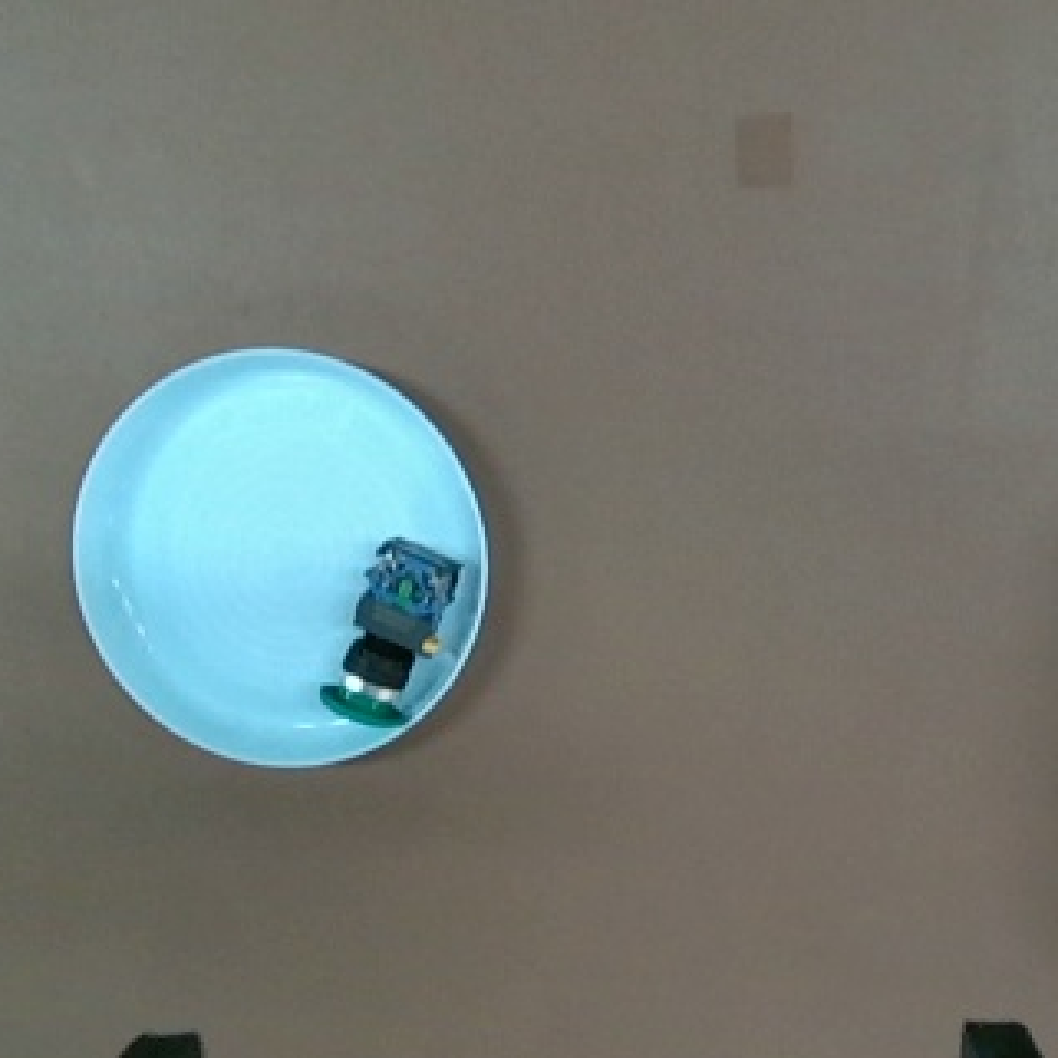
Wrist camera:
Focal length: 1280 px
check: width of the blue plate at (215, 535) < 8 cm?
Answer:
no
How much distance separates the camera from the blue plate at (215, 535)?
Answer:
57.4 cm
